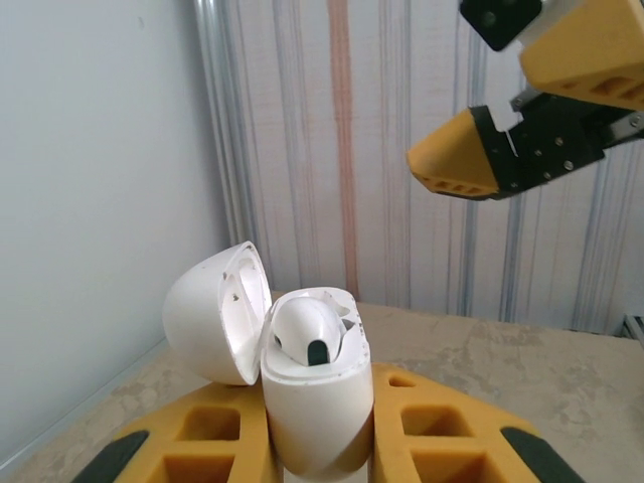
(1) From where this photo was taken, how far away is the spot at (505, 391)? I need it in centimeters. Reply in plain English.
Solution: From the viewpoint of this photo, the spot at (505, 391) is 50.4 cm away.
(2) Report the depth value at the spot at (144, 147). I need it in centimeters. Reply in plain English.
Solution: Along the camera's viewing axis, the spot at (144, 147) is 70.5 cm out.
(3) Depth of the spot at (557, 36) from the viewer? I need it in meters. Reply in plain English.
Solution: From the lens, the spot at (557, 36) is about 0.138 m away.
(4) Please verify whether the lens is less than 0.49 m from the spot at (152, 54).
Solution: no
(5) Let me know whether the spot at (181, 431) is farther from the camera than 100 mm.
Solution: no
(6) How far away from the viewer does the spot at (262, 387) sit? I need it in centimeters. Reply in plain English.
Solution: The distance from the camera to the spot at (262, 387) is 7.6 cm.
